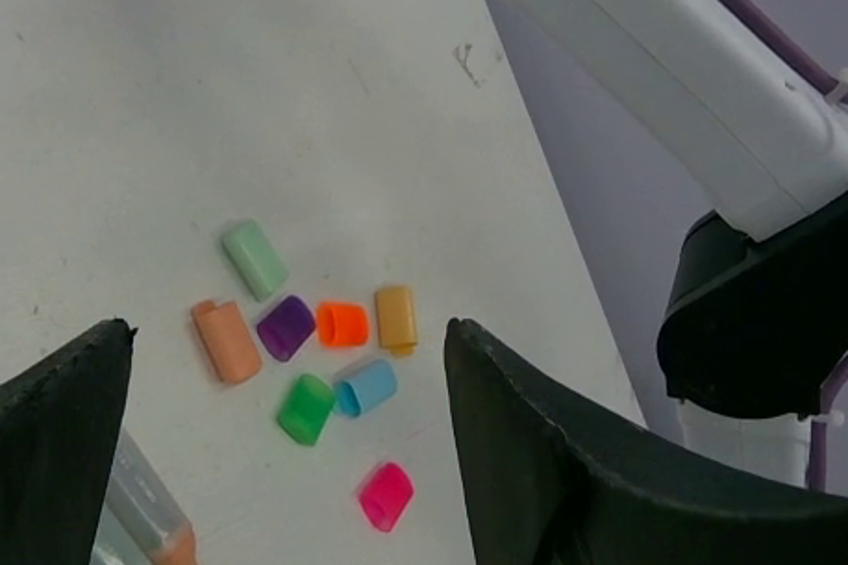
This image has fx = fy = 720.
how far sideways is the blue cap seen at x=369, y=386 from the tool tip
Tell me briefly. Best guess: 1.1 inches right.
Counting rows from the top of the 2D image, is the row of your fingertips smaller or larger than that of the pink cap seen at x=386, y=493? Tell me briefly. The row number is smaller for the fingertips.
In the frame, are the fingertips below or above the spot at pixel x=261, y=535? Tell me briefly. The fingertips appear above the spot at pixel x=261, y=535 in the frame.
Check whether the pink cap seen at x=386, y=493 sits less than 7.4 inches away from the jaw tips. No.
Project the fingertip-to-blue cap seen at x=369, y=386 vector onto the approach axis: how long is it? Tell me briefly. Roughly 5.0 inches.
